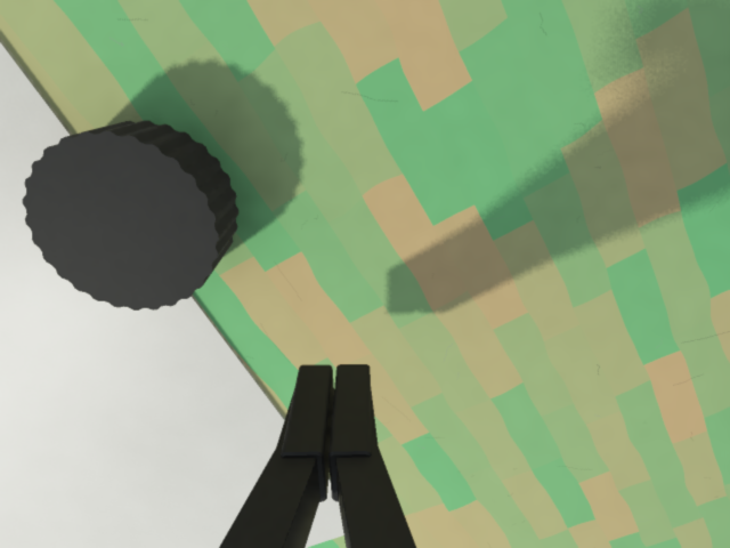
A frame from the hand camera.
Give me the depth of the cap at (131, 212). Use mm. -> about 110 millimeters
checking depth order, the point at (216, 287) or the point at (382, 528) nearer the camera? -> the point at (382, 528)
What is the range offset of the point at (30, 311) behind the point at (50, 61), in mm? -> about 31 millimeters
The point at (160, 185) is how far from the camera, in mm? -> about 108 millimeters
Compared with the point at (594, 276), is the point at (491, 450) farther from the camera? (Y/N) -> Y
